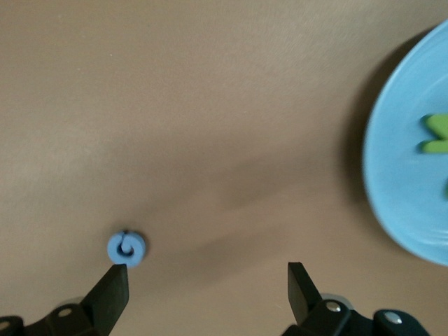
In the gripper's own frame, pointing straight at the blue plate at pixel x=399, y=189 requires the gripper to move up.
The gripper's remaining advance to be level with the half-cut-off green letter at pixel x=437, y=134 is 2.2 inches.
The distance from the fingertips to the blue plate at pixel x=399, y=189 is 6.5 inches.
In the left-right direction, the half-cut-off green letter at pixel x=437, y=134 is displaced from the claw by 7.0 inches to the right.
